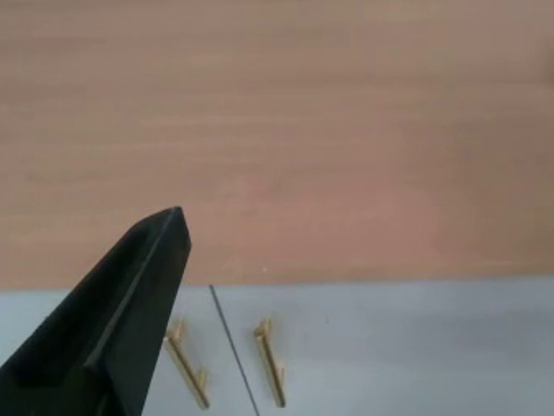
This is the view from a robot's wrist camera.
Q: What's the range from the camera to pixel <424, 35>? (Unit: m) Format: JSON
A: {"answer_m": 0.644}
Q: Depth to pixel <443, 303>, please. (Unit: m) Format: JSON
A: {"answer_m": 0.435}
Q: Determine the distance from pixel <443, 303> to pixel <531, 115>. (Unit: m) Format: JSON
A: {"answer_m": 0.225}
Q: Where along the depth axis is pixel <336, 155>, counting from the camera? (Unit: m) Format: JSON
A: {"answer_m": 0.496}
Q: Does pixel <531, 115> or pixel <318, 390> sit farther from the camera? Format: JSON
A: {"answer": "pixel <318, 390>"}
